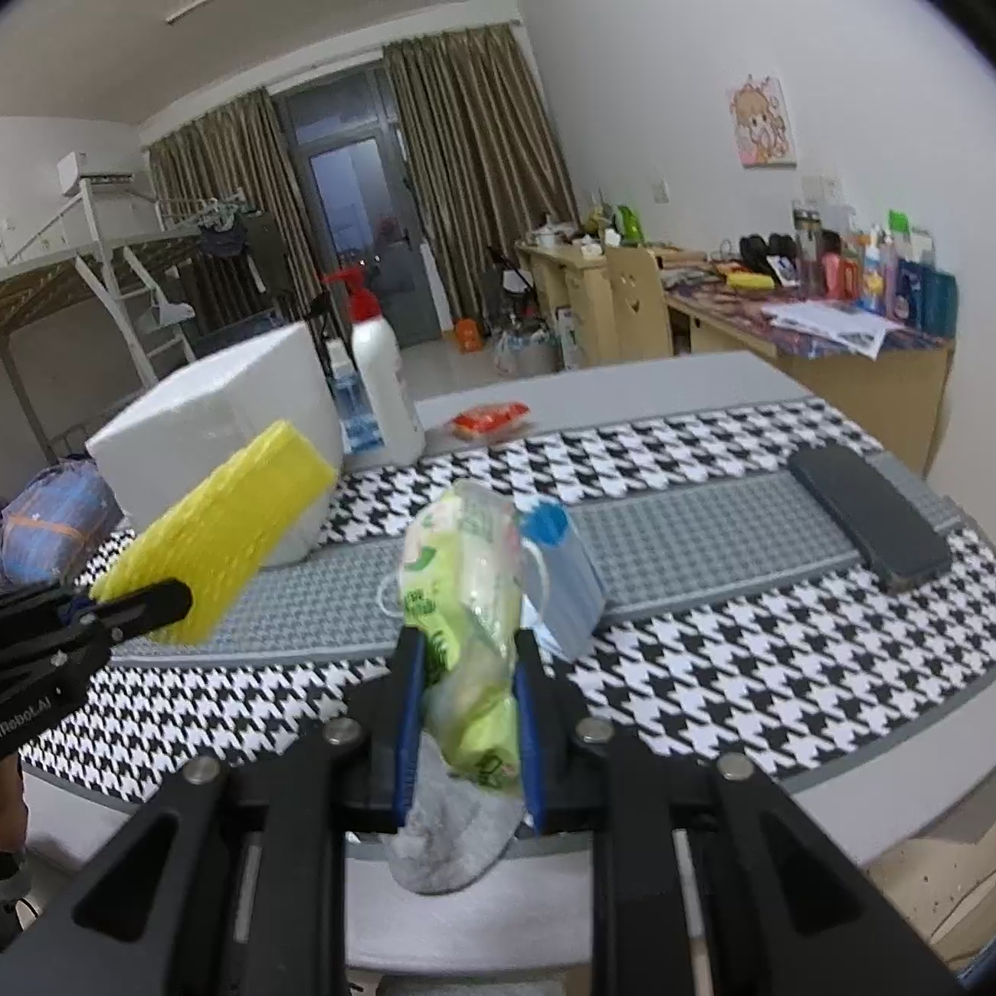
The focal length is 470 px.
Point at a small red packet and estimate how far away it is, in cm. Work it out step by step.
Pixel: (484, 423)
Edge pixels: (451, 426), (524, 419)
Size in pixels = sqrt((524 - 451)^2 + (426 - 419)^2) = 73 px
Physical size ≈ 7.6 cm
Depth = focal length * physical size / size in pixels = 470 * 7.6 / 73 = 48.9 cm
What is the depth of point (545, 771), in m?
0.07
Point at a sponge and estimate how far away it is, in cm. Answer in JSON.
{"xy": [216, 537], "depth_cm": 16.9}
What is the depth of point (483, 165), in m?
2.86
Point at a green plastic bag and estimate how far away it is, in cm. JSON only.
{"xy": [463, 544], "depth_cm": 12.2}
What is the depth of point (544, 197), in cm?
301.2
